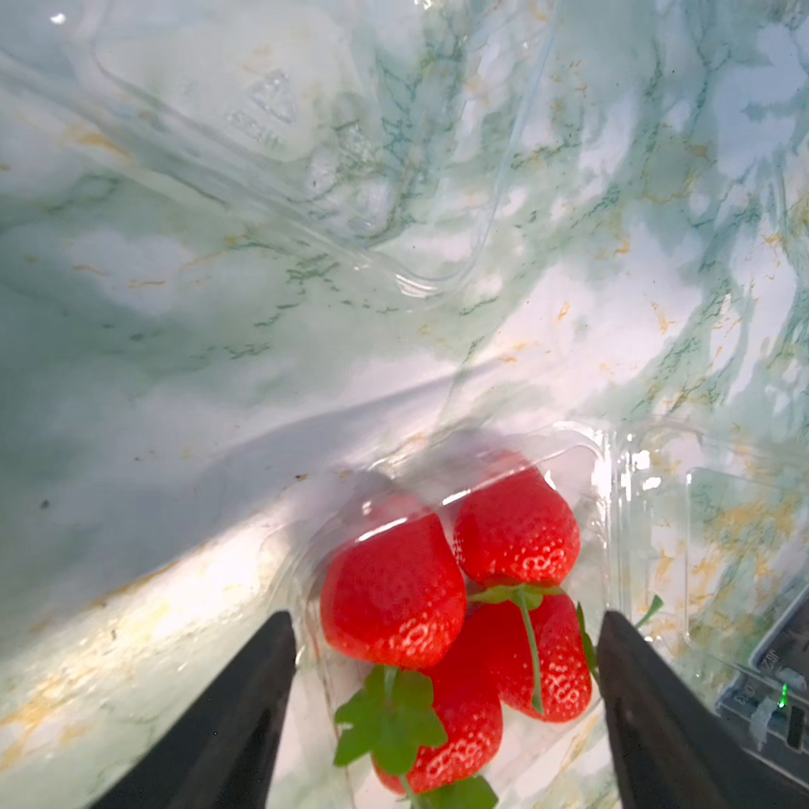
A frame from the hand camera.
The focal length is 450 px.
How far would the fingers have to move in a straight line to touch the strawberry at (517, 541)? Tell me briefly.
I'd put it at 3.8 centimetres.
